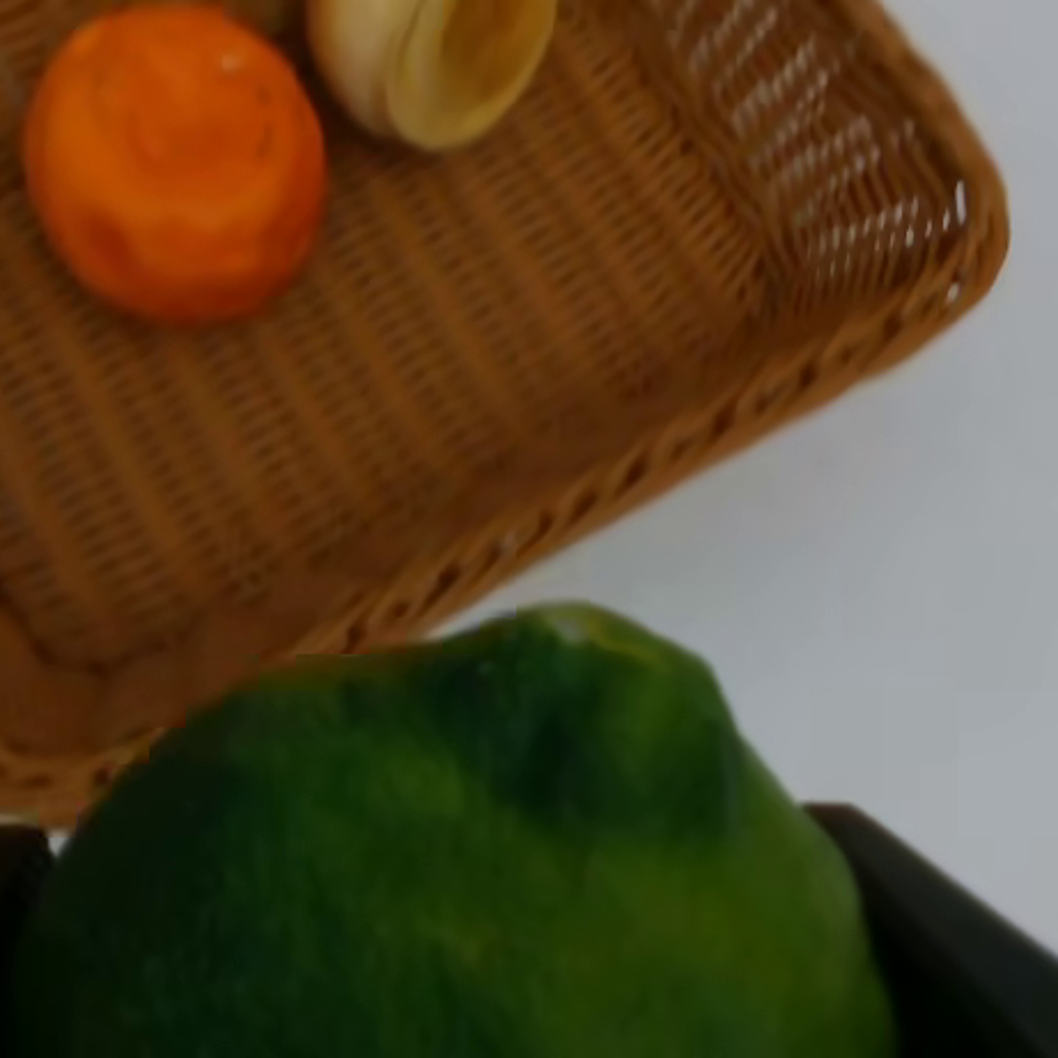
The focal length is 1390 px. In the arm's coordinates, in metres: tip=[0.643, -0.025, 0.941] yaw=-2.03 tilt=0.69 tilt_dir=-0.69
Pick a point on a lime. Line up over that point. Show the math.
Lime: pixel (448, 861)
Where the gripper would land: (419, 855)
Error right in the picture ≈ -0.008 m (as if seen from straight overhead; perspective puts the point's pixel right of the landing spot)
Error up in the picture ≈ 0.000 m
Picture right, in the arm's axes = (cos(yaw), sin(yaw)) = (cos(-2.03), sin(-2.03)) = (-0.443, -0.896)
Picture up, in the arm's axes = (-sin(yaw), cos(yaw)) = (0.896, -0.443)
Move = error right × picture right + error up × picture up = -0.008 × (-0.443, -0.896) + 0.000 × (0.896, -0.443) = (0.004, 0.007) m
Target = tip + move = (0.643, -0.025) + (0.004, 0.007) = (0.647, -0.018) m
Length of the move = √(0.004² + 0.007²) = 0.008 m
Lined up already (within 0.02 m)? 0.008 < 0.02, so yes
